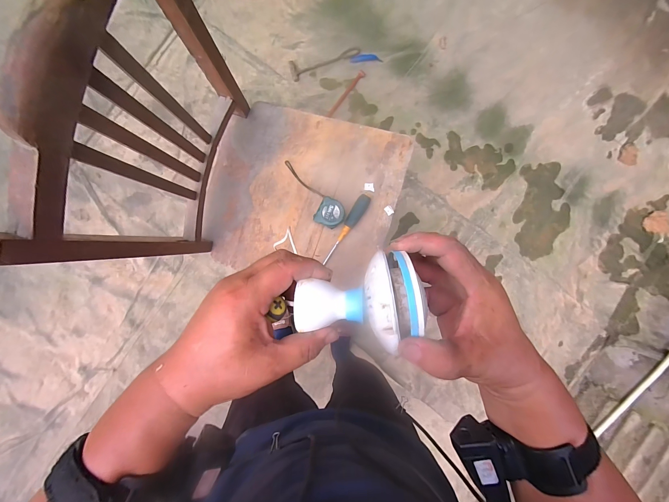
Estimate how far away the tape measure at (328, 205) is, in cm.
67.0
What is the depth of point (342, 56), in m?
1.11
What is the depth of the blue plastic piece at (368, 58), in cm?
113.1
